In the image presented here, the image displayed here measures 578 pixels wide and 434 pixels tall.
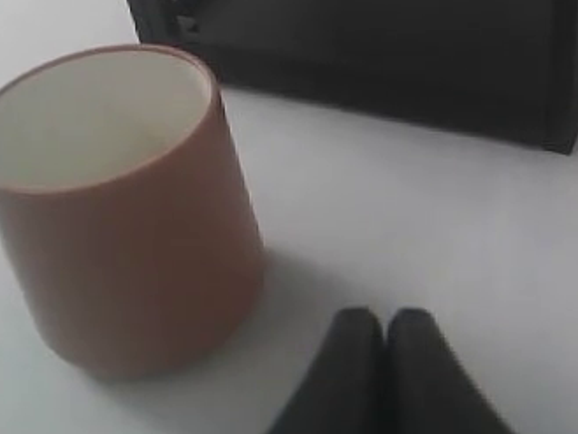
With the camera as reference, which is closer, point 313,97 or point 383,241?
point 383,241

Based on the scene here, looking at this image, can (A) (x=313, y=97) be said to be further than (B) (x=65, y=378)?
Yes

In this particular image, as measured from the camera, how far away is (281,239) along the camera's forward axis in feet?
1.243

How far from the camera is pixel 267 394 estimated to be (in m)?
0.320

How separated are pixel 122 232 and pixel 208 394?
7.5 centimetres

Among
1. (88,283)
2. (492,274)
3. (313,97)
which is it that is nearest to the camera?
(88,283)

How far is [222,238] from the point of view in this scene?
0.312m

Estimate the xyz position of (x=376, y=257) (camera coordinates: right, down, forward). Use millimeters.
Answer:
(37, 17, 365)

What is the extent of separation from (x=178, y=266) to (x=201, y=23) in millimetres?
244

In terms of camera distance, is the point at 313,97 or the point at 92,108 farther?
the point at 313,97

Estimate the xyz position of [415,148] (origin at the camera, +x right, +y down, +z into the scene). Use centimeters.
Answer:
(6.1, -3.3, 41.5)

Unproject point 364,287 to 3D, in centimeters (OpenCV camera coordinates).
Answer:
(3.1, 2.8, 35.3)

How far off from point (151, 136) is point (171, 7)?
0.575 feet

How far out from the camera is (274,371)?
327 mm

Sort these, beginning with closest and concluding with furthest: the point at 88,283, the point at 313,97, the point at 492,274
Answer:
the point at 88,283 → the point at 492,274 → the point at 313,97

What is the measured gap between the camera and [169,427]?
31.4 cm

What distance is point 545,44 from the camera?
44.7 cm

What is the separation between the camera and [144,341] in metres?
0.315

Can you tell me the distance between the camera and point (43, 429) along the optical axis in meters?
0.321

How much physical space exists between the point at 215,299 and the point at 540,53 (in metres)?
0.232

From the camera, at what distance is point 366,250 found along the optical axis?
0.369m

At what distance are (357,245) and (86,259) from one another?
4.92 inches

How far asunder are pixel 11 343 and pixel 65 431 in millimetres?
51
